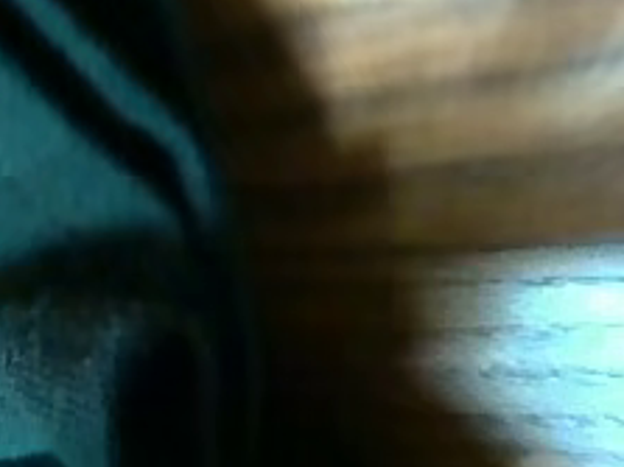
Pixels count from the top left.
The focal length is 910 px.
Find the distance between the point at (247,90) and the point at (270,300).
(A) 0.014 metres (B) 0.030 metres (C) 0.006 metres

(B) 0.030 metres

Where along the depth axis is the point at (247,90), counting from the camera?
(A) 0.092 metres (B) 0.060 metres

(A) 0.092 metres

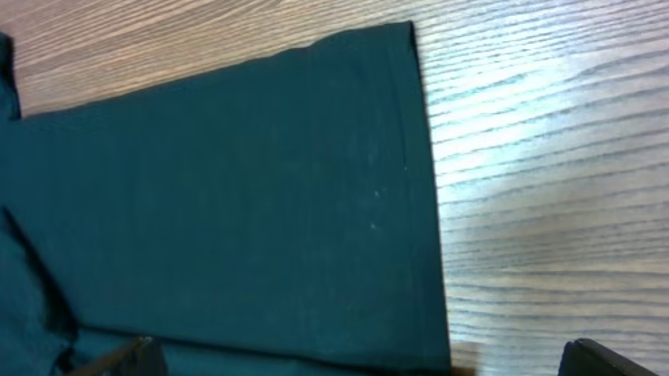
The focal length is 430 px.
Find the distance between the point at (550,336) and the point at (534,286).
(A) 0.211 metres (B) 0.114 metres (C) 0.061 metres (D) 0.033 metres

(D) 0.033 metres

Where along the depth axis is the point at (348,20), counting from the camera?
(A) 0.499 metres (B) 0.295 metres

(B) 0.295 metres

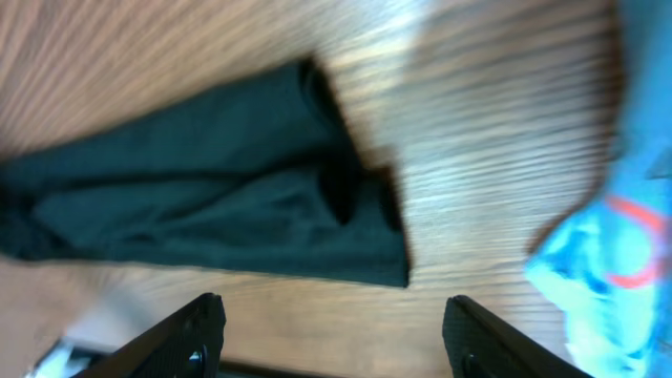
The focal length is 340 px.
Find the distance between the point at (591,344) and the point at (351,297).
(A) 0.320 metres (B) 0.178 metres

(B) 0.178 metres

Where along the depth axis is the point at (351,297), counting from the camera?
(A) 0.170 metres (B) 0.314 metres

(B) 0.314 metres

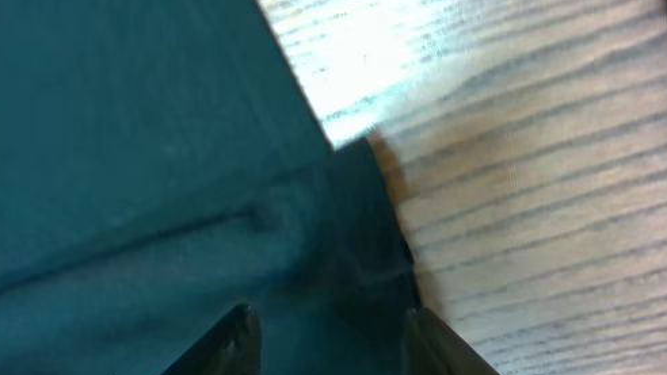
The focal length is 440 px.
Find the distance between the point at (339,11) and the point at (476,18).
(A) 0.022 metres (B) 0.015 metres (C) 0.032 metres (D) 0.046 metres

(D) 0.046 metres

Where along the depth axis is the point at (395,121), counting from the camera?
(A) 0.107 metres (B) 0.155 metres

(B) 0.155 metres

